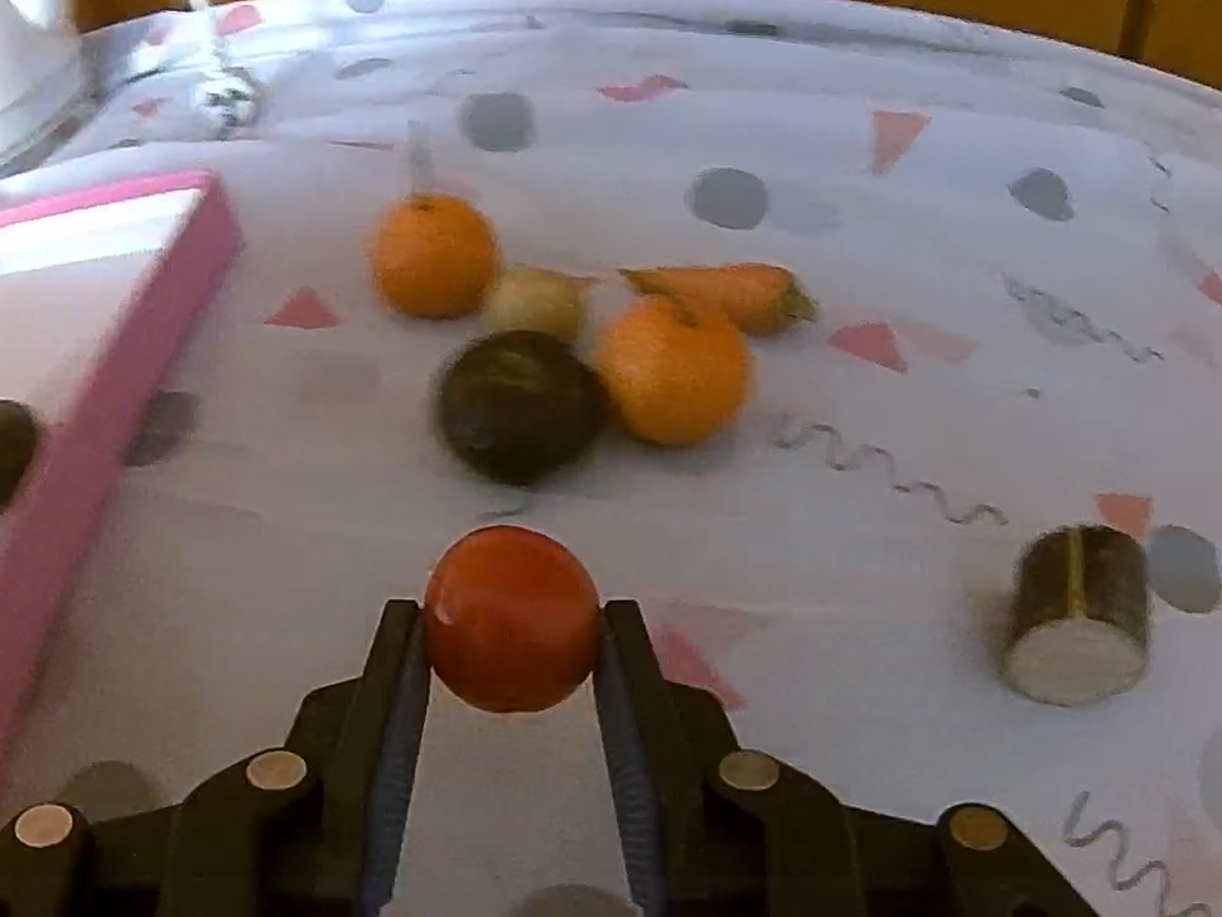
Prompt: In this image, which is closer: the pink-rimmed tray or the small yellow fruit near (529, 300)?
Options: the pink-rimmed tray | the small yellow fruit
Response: the small yellow fruit

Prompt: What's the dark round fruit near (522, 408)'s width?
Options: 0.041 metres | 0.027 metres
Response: 0.041 metres

